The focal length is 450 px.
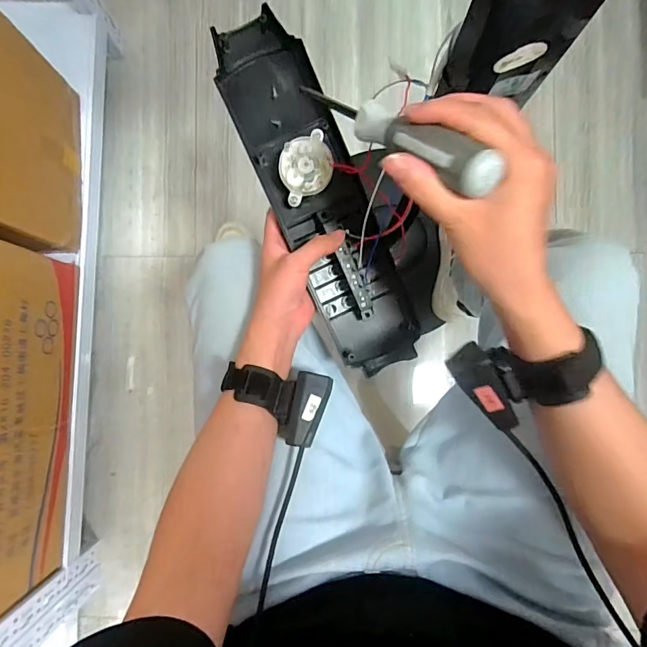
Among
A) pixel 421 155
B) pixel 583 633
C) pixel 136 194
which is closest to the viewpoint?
pixel 421 155

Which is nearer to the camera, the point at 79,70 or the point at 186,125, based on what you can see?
the point at 79,70

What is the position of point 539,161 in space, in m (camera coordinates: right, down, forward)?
(0.124, -0.093, 0.266)

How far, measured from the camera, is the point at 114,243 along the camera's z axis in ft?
3.269

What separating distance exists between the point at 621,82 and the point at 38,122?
1268mm

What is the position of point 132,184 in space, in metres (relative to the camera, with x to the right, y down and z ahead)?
(-0.443, -0.320, 1.021)

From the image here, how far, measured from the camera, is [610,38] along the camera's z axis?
1114 mm

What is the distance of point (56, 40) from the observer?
0.866 metres

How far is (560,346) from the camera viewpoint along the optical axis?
0.299 meters

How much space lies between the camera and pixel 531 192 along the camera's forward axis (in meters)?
0.271

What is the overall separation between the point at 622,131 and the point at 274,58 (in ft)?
3.351

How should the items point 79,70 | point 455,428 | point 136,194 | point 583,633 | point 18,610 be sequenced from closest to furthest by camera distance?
point 583,633 → point 455,428 → point 18,610 → point 79,70 → point 136,194

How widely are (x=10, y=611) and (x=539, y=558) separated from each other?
0.795 m

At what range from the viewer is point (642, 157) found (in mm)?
1061

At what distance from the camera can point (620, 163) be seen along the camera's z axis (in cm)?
108.4

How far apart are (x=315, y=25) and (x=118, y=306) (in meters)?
0.788

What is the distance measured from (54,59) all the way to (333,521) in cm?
98.6

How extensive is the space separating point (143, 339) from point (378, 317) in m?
0.718

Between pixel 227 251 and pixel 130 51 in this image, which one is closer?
pixel 227 251

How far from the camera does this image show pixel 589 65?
3.689 ft

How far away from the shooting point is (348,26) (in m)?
1.063

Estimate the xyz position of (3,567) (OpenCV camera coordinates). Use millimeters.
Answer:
(-495, 378, 656)
